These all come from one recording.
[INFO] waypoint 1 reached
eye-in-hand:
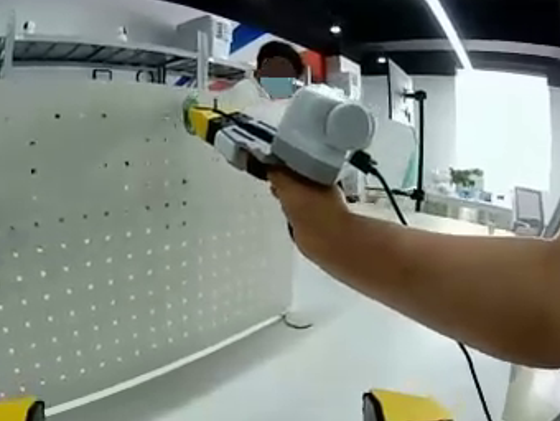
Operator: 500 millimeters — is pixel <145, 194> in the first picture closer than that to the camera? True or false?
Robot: True
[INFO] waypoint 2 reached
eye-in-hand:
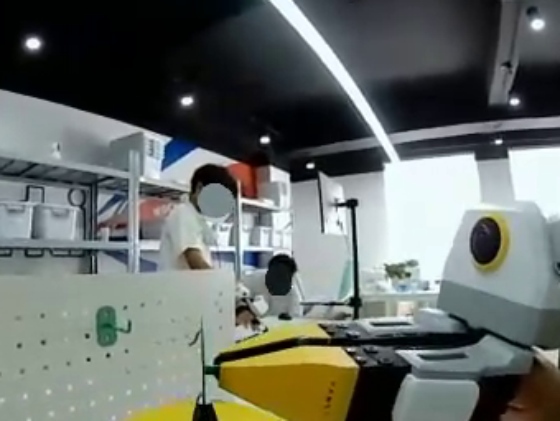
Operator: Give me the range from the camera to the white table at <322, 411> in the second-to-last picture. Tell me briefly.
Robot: The camera is 375 millimeters from the white table at <322, 411> in the second-to-last picture.
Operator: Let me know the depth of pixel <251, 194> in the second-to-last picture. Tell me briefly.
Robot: The camera is 504 millimeters from pixel <251, 194> in the second-to-last picture.
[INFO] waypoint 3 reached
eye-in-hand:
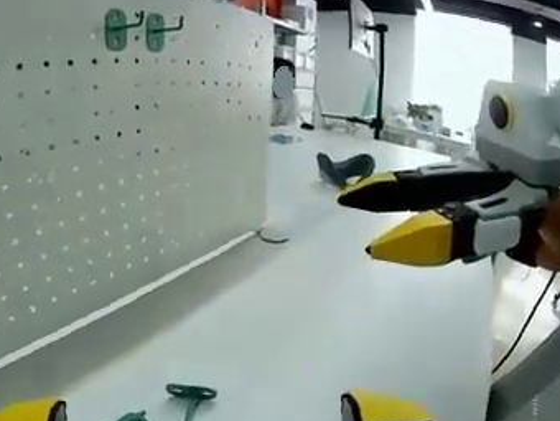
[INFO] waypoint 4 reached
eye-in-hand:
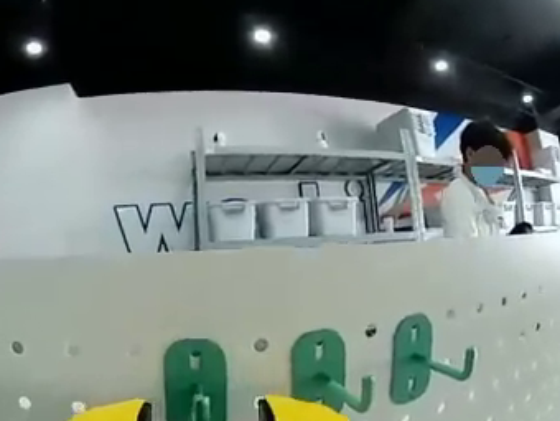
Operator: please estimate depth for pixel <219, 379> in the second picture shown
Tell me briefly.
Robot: About 113 millimeters from the camera.
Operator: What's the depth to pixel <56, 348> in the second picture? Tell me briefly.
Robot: Roughly 260 millimeters.
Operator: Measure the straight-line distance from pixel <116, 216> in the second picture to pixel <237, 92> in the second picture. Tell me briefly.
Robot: 1862 millimeters or so.
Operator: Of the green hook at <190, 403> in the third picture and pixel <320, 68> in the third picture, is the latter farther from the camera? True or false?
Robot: True
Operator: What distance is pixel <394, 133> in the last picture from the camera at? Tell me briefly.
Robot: I'd estimate 2737 millimeters.
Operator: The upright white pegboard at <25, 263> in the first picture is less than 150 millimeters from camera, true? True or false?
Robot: False
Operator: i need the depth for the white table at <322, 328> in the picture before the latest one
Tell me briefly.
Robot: 385 millimeters or so.
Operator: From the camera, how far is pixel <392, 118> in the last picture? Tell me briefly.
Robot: Roughly 2759 millimeters.
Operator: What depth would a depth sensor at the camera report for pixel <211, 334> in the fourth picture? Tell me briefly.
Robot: Somewhere near 128 millimeters.
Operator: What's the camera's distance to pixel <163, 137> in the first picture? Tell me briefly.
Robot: I'd say 374 millimeters.
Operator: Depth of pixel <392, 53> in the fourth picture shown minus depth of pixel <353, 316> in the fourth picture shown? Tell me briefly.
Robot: Approximately 2634 millimeters.
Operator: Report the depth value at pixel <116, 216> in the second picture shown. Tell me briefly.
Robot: The depth is 2888 millimeters.
